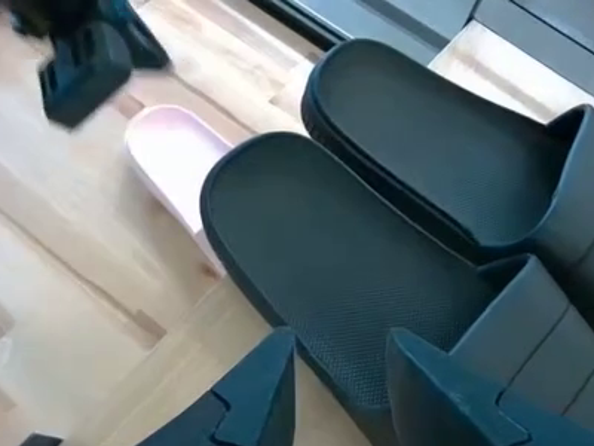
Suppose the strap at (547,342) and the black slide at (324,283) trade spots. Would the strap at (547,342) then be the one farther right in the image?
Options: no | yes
no

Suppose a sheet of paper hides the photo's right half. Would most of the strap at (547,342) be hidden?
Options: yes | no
yes

